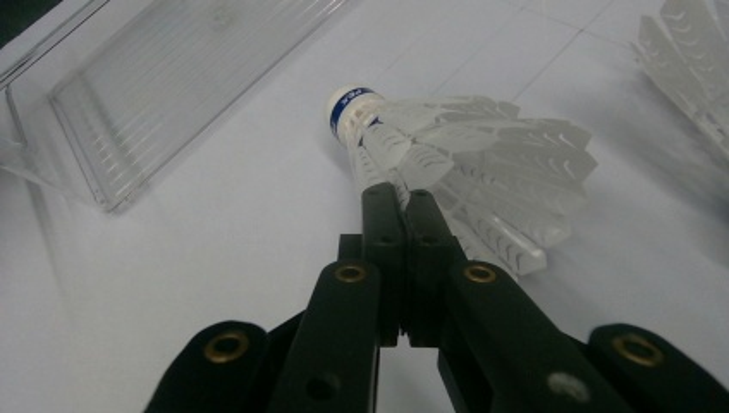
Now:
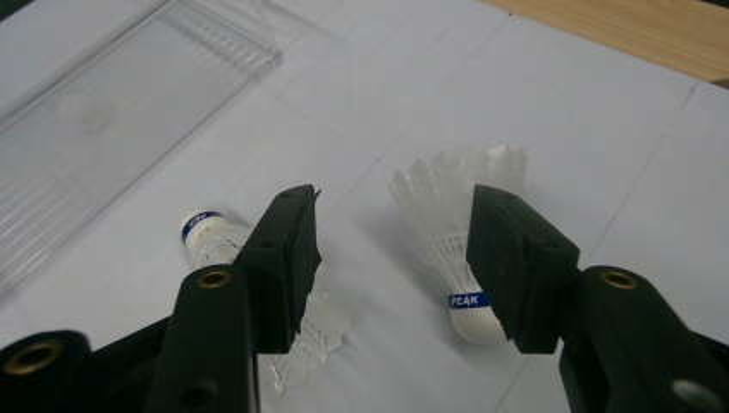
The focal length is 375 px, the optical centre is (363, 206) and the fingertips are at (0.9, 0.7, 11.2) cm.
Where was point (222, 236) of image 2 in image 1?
[382, 117]
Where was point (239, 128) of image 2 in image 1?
[387, 8]
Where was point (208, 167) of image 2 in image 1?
[351, 53]
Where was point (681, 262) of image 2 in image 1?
out of view
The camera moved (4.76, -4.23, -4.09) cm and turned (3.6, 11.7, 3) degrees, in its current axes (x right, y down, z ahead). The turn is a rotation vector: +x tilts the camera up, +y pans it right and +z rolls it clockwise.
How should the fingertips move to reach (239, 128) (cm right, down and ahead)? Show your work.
In image 1: (387, 8)
Lens distortion: small
Corrected for the turn = (387, 8) rotated by (-3.6, -11.7, -3) degrees = (301, 36)
Shift in y = 36 - 128 = -92 px
Pixels from centre = 36 - 206 = -170 px
Depth = (focal length * move down - pixels from centre * move ahead) / shift = (375 * (-4.23) - (-170) * (-4.09)) / (-92) = (-1586.25 - 695.3) / (-92) = -2281.55 / (-92) = 24.8 cm
Right of the camera = (x - centre x) * depth / focal length = (239 - 363) * 24.8 / 375 = -8.2 cm
Down from the camera = (y - centre y) * depth / focal length = (128 - 206) * 24.8 / 375 = -5.2 cm
Offset = (right, down, depth) - fingertips = (-8.2, -5.2, 24.8) - (0.9, 0.7, 11.2) = (-9.1, -5.9, 13.6) cm
Is that point where the fingertips would close? no
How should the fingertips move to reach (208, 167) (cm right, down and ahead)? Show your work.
In image 1: (351, 53)
Lens distortion: small
Corrected for the turn = (351, 53) rotated by (-3.6, -11.7, -3) degrees = (266, 79)
Shift in y = 79 - 167 = -88 px
Pixels from centre = 79 - 206 = -127 px
Depth = (focal length * move down - pixels from centre * move ahead) / shift = (375 * (-4.23) - (-127) * (-4.09)) / (-88) = (-1586.25 - 519.43) / (-88) = -2105.68 / (-88) = 23.9 cm
Right of the camera = (x - centre x) * depth / focal length = (208 - 363) * 23.9 / 375 = -9.9 cm
Down from the camera = (y - centre y) * depth / focal length = (167 - 206) * 23.9 / 375 = -2.5 cm
Offset = (right, down, depth) - fingertips = (-9.9, -2.5, 23.9) - (0.9, 0.7, 11.2) = (-10.8, -3.2, 12.7) cm
Is that point where the fingertips would close? no
